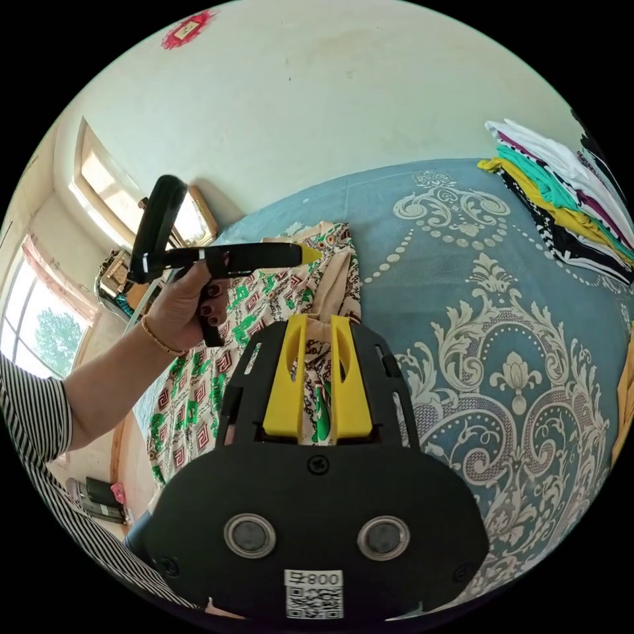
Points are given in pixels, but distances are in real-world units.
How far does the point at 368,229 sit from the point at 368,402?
37.6cm

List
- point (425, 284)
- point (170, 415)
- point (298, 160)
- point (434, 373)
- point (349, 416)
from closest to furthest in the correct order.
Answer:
1. point (349, 416)
2. point (434, 373)
3. point (425, 284)
4. point (170, 415)
5. point (298, 160)

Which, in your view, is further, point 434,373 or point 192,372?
point 192,372

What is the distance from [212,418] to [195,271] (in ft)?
0.85

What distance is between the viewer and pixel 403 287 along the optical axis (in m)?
0.25

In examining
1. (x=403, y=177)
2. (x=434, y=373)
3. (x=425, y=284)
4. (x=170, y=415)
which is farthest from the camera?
(x=403, y=177)

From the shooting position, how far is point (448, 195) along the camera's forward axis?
1.005ft

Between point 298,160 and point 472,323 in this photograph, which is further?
point 298,160

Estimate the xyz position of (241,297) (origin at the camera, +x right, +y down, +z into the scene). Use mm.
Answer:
(-189, -62, 424)

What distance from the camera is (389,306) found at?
0.796ft

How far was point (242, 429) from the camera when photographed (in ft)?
0.19

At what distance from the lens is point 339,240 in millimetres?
366

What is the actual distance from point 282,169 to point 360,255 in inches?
26.18

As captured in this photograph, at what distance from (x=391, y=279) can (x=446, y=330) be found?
115mm

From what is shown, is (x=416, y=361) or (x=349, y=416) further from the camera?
(x=416, y=361)

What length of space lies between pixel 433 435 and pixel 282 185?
969 millimetres

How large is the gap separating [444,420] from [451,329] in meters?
0.10

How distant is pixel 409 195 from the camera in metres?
0.36

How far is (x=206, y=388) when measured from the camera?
1.054 feet

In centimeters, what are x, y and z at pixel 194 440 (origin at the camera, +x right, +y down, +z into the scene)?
(-23.7, 22.4, 26.0)

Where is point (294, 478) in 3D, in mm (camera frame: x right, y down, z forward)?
(-7, 44, 41)

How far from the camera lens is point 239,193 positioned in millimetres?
766

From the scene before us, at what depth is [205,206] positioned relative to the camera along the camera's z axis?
81.3 cm
